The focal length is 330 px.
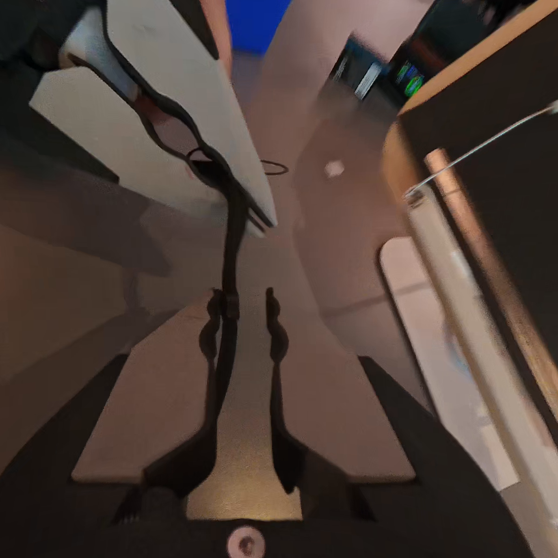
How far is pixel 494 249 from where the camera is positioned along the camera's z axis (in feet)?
0.676

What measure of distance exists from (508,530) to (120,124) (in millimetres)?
161

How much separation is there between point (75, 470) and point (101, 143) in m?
0.120

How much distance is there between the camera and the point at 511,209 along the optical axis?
20.6cm

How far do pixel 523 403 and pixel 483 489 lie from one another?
0.149 m

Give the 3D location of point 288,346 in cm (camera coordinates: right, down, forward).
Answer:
(0.2, 2.1, 9.7)

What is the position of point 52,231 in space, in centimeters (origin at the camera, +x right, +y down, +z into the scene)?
(-15.1, -2.9, 20.7)

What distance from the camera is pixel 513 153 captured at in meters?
0.211

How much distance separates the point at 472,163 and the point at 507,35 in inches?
2.87

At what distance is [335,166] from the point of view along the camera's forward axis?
13.76 inches

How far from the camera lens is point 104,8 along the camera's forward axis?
0.129m

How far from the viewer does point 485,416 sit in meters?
0.283

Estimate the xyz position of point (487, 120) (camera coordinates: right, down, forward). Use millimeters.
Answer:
(119, -89, 222)

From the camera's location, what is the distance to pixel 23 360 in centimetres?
16.5

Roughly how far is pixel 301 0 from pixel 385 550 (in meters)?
0.574

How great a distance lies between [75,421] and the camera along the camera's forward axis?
65 millimetres

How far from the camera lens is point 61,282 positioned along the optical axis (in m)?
0.194
